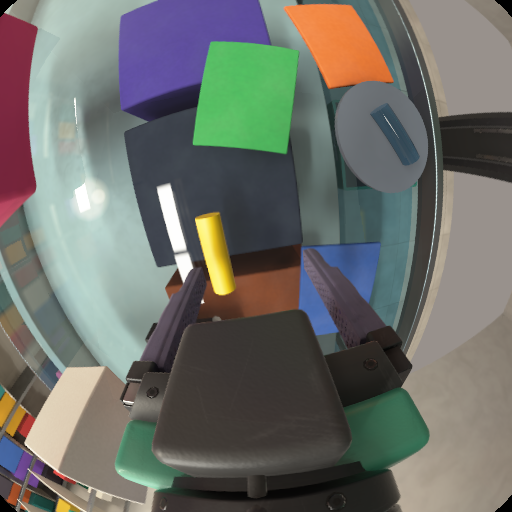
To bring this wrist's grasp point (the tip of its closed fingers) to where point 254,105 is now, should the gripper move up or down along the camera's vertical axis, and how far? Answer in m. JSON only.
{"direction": "up", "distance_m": 0.149}

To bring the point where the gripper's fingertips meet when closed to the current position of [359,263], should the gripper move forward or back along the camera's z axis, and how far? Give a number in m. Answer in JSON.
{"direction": "forward", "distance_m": 0.058}

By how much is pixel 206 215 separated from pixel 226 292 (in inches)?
3.13

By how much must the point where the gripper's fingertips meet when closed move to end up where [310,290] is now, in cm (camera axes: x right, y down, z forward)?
(6.5, 3.0, 6.8)

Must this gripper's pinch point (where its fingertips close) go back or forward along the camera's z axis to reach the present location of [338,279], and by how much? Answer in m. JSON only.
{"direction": "back", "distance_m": 0.054}

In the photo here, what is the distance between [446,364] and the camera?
5.631ft

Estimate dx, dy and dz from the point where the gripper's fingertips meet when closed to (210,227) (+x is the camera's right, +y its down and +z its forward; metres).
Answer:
(-0.039, -0.035, 0.017)

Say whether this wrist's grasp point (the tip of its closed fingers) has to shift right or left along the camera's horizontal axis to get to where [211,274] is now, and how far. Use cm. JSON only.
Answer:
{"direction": "left", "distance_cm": 4.2}

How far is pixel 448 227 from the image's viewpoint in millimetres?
1136

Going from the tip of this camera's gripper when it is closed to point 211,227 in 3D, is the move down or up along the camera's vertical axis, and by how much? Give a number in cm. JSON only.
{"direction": "up", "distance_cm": 3.5}

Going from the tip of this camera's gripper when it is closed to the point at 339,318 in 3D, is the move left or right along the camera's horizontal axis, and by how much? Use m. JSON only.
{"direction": "right", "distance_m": 0.043}

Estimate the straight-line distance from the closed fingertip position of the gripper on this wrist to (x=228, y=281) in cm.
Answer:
5.1

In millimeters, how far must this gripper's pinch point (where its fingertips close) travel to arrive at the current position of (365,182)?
133

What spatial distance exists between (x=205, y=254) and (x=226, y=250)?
0.02 metres

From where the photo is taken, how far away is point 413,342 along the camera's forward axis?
1596 mm

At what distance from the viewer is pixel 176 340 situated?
0.09 m

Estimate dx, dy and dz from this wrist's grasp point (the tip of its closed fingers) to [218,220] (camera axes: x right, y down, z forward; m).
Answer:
(-0.032, -0.042, 0.021)

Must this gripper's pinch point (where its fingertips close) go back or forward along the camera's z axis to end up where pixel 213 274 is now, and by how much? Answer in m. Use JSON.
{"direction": "forward", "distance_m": 0.036}

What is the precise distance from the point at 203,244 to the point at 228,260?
3.0 centimetres

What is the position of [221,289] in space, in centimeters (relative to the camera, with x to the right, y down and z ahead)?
(-3.5, 3.4, 21.0)
